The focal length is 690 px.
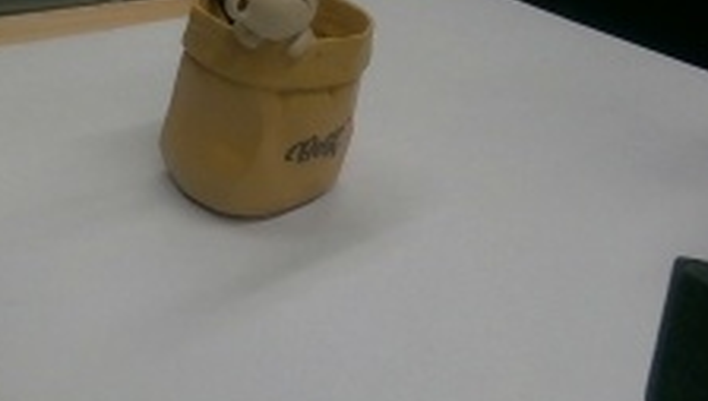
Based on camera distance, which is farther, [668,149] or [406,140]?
[668,149]

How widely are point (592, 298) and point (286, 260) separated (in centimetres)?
12.6

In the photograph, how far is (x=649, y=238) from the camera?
347mm

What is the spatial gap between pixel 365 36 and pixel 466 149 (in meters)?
0.130

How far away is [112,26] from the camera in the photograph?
490 millimetres

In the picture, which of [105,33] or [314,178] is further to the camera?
[105,33]

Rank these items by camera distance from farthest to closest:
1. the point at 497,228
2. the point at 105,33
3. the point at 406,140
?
the point at 105,33
the point at 406,140
the point at 497,228

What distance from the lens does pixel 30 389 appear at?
0.189 metres

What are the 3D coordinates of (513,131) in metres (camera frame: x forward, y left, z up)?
(0.425, -0.091, 0.040)

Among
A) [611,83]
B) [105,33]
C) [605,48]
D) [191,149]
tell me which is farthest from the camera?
[605,48]

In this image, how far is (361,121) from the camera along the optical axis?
1.303 ft

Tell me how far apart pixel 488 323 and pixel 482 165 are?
0.130m

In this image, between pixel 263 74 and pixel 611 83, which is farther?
pixel 611 83

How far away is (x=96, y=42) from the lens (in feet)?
1.387

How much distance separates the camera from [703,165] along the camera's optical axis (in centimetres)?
43.2

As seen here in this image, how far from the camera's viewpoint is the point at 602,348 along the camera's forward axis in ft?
0.882

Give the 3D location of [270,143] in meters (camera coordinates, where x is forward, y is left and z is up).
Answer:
(0.269, 0.034, 0.022)

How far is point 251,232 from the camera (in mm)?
283

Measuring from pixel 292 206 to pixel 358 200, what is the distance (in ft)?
0.128

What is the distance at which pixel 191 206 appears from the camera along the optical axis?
289 millimetres

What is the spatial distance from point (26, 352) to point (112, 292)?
0.130 ft

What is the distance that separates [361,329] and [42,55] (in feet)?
0.882

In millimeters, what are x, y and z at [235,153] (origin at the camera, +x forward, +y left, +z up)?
(270, 48, 19)
